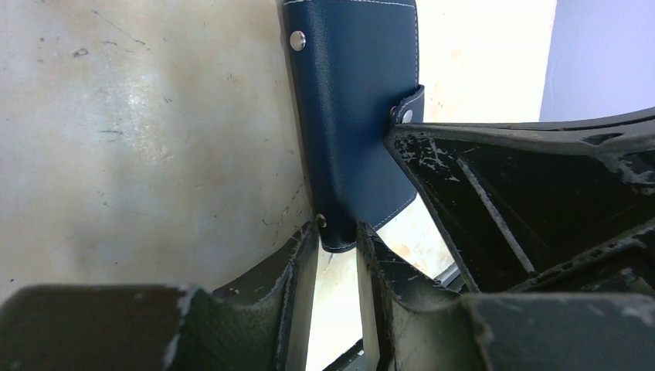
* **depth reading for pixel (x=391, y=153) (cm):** 15.1
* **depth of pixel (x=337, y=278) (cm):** 17.7
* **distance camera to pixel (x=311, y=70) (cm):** 12.4
